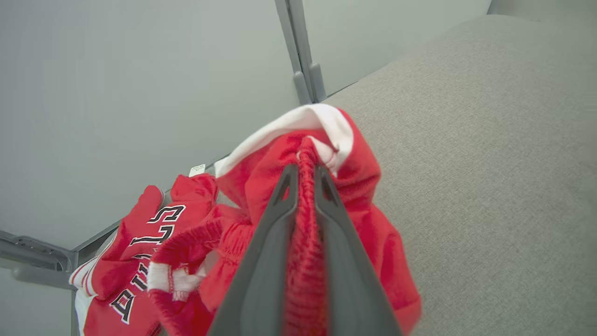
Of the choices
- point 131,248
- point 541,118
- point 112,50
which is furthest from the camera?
point 112,50

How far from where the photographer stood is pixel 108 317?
9.83 inches

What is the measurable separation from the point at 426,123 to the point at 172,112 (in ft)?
2.146

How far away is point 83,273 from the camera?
296 millimetres

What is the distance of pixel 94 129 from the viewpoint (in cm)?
58.1

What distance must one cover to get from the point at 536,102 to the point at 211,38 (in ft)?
2.310

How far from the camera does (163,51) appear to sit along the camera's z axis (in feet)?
1.832

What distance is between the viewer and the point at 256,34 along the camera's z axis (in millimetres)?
650

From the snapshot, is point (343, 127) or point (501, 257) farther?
point (501, 257)

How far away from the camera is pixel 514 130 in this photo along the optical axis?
0.332 m

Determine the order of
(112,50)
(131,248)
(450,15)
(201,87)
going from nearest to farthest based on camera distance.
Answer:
(131,248) → (112,50) → (201,87) → (450,15)

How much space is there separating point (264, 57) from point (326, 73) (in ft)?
0.873

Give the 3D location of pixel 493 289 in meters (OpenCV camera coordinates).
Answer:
(0.209, 0.139, 0.234)

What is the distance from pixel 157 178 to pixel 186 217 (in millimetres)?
572

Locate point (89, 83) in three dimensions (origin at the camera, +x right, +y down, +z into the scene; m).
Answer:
(-0.496, -0.182, 0.517)

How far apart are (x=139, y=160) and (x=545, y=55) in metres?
1.044

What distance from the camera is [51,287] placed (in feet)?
1.885

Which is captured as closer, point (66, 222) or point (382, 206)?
point (382, 206)

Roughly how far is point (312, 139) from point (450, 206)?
0.273 metres

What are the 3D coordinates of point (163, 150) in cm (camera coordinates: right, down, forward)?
(-43.1, -2.9, 72.2)

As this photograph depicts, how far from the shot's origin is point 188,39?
57.1 centimetres

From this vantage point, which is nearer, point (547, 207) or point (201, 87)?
point (547, 207)

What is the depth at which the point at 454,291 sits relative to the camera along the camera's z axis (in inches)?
9.41
